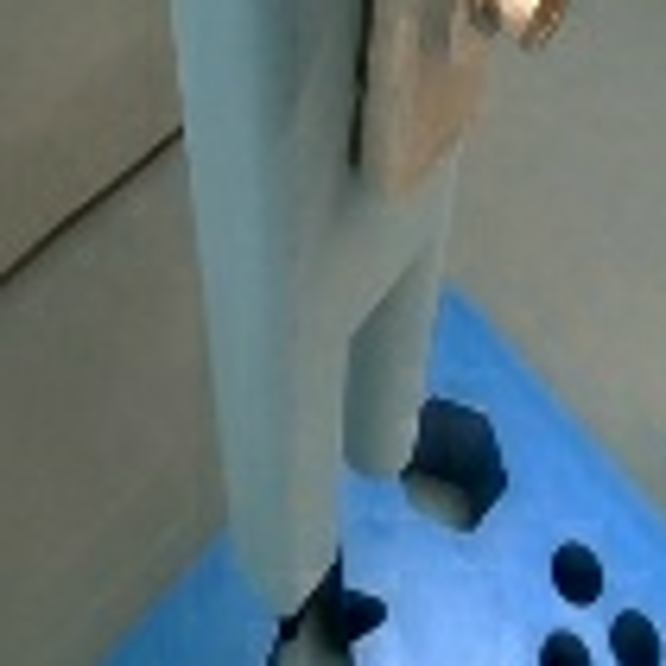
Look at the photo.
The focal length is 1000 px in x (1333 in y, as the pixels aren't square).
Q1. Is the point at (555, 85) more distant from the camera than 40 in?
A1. no

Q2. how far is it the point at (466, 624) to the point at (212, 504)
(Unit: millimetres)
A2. 119 mm

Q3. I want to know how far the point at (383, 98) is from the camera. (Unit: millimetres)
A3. 134 mm

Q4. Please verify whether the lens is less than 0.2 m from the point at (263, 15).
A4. yes

